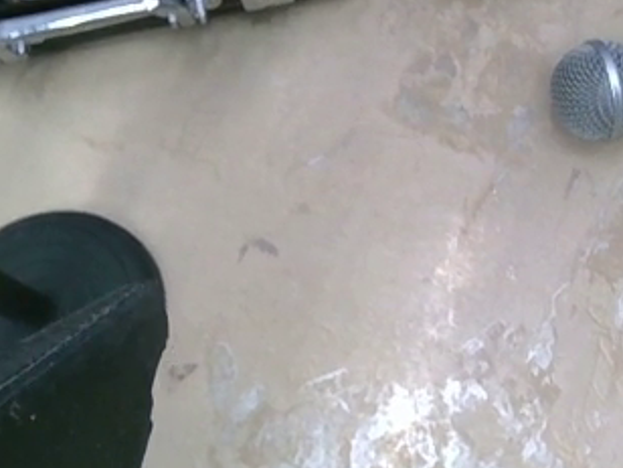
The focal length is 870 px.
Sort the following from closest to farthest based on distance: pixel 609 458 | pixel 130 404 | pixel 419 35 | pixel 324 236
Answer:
pixel 130 404
pixel 609 458
pixel 324 236
pixel 419 35

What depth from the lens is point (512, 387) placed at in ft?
1.35

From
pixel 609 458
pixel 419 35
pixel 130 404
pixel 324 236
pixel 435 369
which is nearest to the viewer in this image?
pixel 130 404

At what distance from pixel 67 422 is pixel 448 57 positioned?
39.1 cm

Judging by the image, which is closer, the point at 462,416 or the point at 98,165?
the point at 462,416

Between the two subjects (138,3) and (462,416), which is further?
(138,3)

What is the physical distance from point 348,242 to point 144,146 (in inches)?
4.93

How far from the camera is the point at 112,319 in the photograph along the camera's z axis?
0.13 meters

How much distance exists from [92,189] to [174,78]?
75 millimetres

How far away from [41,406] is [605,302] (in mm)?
353

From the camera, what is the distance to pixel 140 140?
489 mm

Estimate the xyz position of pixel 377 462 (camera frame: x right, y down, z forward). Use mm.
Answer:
(32, 105, 413)

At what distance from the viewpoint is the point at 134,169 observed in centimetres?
48.4

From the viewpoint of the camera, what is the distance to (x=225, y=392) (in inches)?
17.19

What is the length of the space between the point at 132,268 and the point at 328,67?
14.9cm

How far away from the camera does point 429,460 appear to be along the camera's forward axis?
1.341 ft

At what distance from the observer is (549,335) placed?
0.42m

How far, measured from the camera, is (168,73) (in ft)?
1.64

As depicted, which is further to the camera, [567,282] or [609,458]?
[567,282]

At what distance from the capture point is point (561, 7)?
0.47 meters

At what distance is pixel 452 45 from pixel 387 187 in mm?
92

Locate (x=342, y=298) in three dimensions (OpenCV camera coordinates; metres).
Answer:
(0.017, 0.032, 0.441)

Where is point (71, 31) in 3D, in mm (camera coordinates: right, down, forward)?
(-118, -102, 455)
